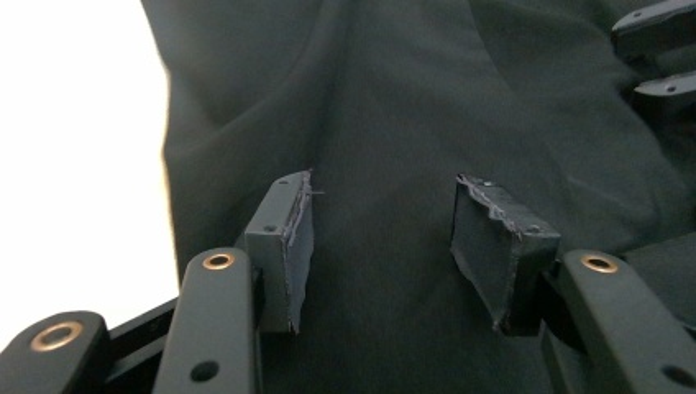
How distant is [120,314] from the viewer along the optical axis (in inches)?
4.99

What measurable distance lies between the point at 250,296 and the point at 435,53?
195 millimetres

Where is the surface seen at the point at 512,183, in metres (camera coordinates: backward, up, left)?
(-0.182, 0.007, -0.084)

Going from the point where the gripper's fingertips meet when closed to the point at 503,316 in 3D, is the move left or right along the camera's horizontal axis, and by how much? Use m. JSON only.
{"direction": "right", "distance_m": 0.026}

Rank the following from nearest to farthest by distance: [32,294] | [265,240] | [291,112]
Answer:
[265,240] < [32,294] < [291,112]

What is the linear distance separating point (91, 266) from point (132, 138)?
57mm

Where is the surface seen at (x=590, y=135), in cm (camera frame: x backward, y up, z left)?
(-19.6, 3.4, -13.4)

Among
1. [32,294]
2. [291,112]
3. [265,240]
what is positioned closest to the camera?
[265,240]

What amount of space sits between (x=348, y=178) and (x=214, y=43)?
102 millimetres

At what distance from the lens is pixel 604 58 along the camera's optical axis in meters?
0.218

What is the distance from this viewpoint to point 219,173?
16.1 centimetres

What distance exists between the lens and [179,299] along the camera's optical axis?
0.061m

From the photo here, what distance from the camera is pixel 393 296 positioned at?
5.77 inches

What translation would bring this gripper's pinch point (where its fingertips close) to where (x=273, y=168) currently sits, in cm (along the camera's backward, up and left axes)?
(-5.9, 1.6, 4.6)

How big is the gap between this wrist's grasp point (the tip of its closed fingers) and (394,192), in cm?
6.3

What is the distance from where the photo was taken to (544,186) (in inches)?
7.15

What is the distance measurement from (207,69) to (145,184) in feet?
0.237

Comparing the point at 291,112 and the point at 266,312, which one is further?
the point at 291,112

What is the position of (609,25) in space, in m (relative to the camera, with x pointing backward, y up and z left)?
(-0.227, 0.111, -0.168)

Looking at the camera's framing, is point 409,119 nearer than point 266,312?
No

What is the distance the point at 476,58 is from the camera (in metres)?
0.215

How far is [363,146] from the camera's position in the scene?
0.608 feet

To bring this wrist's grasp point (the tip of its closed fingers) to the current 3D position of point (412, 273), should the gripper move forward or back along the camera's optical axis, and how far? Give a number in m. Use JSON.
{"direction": "forward", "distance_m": 0.042}

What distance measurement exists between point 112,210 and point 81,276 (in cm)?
2.7

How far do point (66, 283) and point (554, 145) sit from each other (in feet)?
0.754

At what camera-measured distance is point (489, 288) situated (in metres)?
0.090
